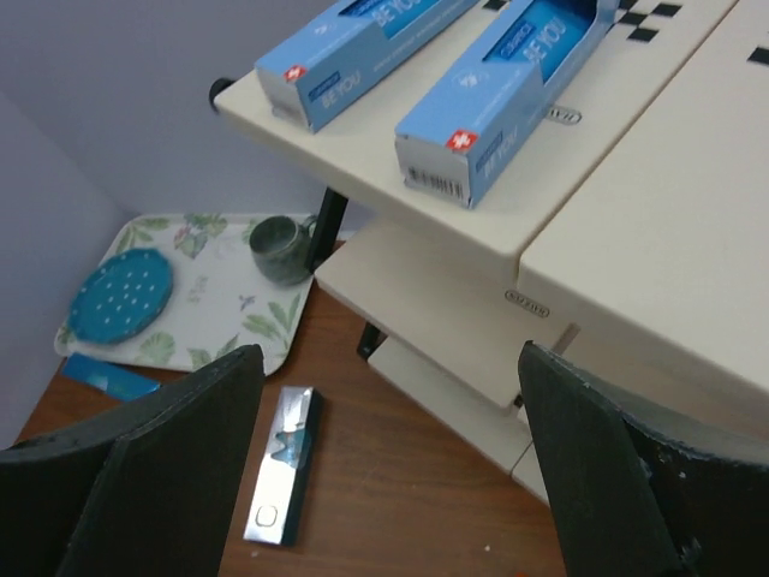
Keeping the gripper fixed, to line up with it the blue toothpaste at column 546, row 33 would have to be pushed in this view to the left.
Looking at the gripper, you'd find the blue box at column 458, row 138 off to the right in this shot.
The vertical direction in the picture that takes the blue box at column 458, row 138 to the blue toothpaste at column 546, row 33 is up.
